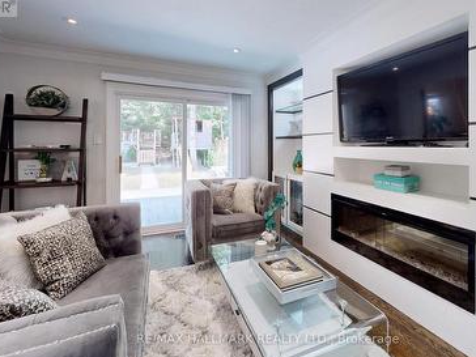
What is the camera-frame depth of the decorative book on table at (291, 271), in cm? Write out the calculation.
Opposite edges: (258, 262), (323, 276)
Real size parallel to the image plane ≈ 40.9 cm
Apparent size = √((323 − 258)² + (276 − 262)²) = 66 px
Focal length ≈ 260 px
Depth = focal length × real size ÷ apparent size = 260 × 40.9 ÷ 66 = 161.1 cm
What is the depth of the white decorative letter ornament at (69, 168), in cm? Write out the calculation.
Opposite edges: (69, 159), (69, 180)
Real size parallel to the image plane ≈ 26.5 cm
Apparent size = 180 − 159 = 21 px
Depth = focal length × real size ÷ apparent size = 260 × 26.5 ÷ 21 = 328.1 cm
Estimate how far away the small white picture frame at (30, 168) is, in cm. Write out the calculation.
Opposite edges: (16, 170), (40, 170)
Real size parallel to the image plane ≈ 27.2 cm
Apparent size = 40 − 16 = 24 px
Depth = focal length × real size ÷ apparent size = 260 × 27.2 ÷ 24 = 294.7 cm
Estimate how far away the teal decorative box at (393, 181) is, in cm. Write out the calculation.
Opposite edges: (372, 181), (420, 184)
Real size parallel to the image plane ≈ 37.1 cm
Apparent size = √((420 − 372)² + (184 − 181)²) = 48 px
Depth = focal length × real size ÷ apparent size = 260 × 37.1 ÷ 48 = 201.0 cm
